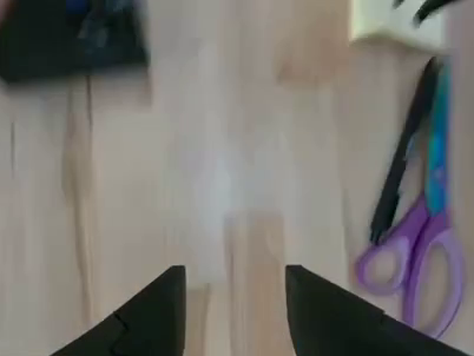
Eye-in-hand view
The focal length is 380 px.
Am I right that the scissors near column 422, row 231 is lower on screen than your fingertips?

no

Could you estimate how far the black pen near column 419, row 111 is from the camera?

0.274 m

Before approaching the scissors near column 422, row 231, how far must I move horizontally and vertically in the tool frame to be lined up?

right by 0.146 m, then down by 0.047 m

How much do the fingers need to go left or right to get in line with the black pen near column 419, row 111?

right by 0.147 m

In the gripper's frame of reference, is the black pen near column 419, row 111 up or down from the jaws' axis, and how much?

up by 0.033 m

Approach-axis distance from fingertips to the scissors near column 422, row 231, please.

0.153 m

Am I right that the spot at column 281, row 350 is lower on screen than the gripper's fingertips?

yes

